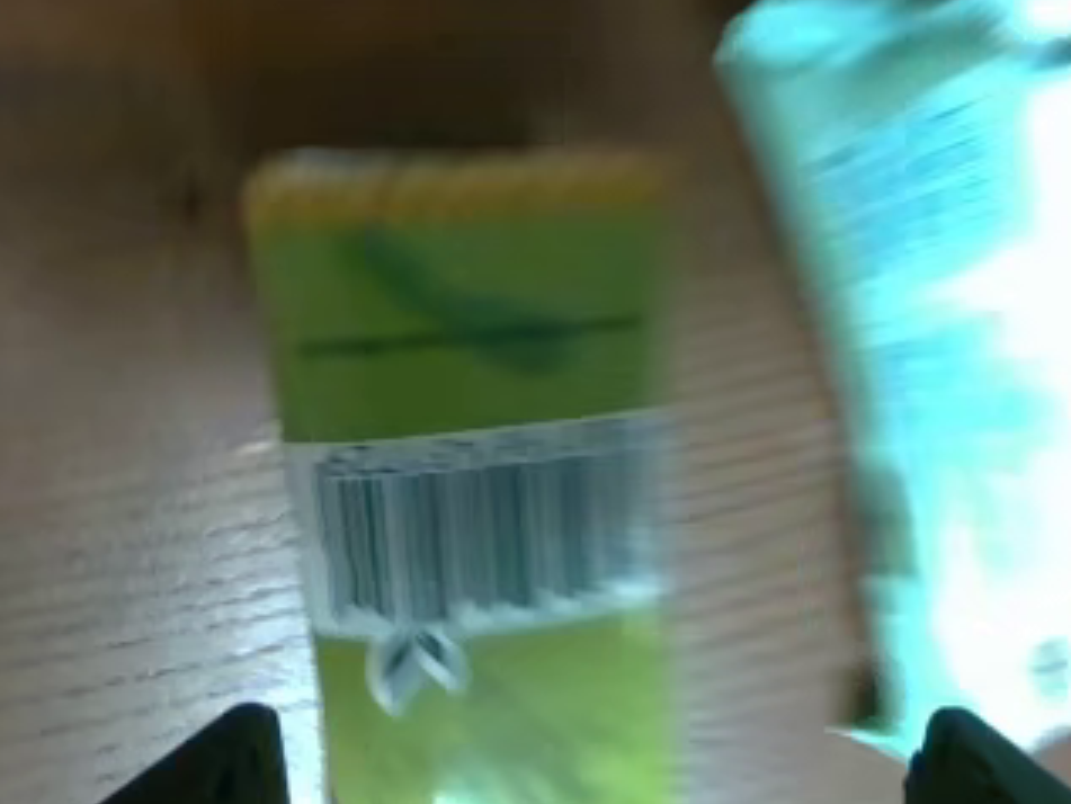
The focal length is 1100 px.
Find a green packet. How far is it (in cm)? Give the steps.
Position in the image: (457, 271)
Edges: (303, 573), (654, 565)
Apparent size = sqrt((654 - 303)^2 + (573 - 565)^2) = 351 px
Actual size ≈ 3.3 cm
Distance from the camera = focal length * actual size / apparent size = 1100 * 3.3 / 351 = 10.3 cm
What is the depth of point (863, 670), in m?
0.181
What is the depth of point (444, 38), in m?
0.148
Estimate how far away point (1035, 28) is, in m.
0.140
